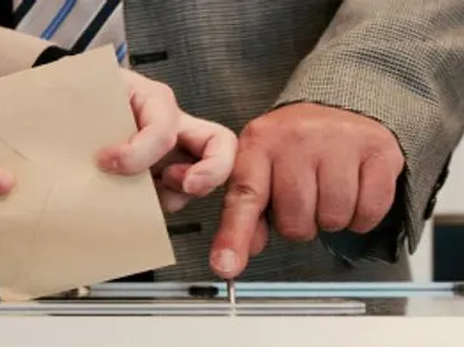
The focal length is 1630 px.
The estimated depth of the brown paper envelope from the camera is 100 cm.
